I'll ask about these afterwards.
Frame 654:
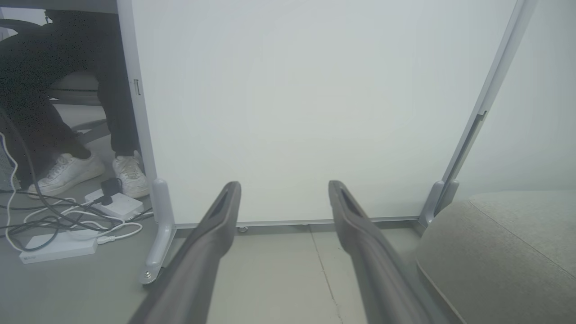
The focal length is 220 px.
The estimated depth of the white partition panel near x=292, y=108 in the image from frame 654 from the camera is 60 centimeters.
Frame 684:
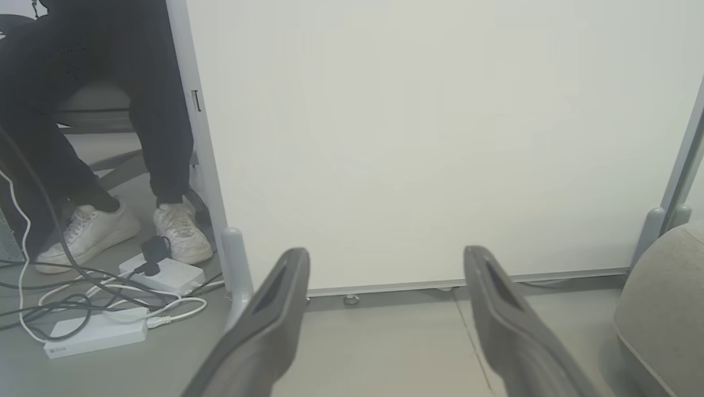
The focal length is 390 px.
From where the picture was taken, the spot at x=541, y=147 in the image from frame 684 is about 77 centimeters away.
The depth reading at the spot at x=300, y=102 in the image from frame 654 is 60 centimeters.
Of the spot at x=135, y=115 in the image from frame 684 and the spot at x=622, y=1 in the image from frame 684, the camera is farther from the spot at x=135, y=115 in the image from frame 684.
